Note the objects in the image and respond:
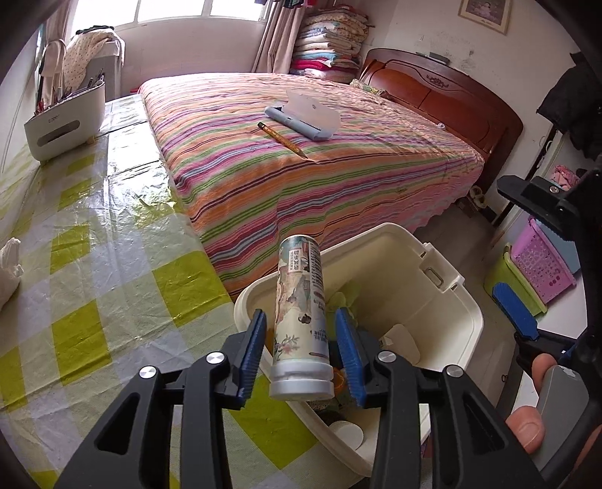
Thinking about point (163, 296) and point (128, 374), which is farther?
point (163, 296)

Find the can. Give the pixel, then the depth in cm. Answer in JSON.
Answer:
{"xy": [301, 324], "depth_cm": 10.2}

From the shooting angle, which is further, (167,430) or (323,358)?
(323,358)

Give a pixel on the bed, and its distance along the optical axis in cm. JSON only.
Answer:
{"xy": [293, 158], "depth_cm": 31.2}

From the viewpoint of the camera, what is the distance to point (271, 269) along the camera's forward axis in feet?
1.106

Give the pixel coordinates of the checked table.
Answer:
(93, 263)

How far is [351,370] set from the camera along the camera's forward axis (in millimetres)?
78

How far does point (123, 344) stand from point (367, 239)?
0.236 meters

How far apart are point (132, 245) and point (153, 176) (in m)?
0.120

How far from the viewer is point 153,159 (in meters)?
0.263

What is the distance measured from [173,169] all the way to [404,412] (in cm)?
36.3

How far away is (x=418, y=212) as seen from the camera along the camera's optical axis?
0.778 m

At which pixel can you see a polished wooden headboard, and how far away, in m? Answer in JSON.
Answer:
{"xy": [443, 94], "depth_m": 1.347}

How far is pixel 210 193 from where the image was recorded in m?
0.259

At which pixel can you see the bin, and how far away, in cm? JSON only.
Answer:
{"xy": [443, 286], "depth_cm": 23.5}

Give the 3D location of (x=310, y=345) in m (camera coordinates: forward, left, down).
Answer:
(0.097, -0.004, 0.039)

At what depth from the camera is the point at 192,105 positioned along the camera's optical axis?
0.456m

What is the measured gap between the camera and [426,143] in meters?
0.704

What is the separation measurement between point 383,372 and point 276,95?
0.793 m

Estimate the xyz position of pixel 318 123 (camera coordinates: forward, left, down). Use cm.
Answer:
(38.4, -3.3, -24.8)

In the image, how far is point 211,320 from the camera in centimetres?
14.4
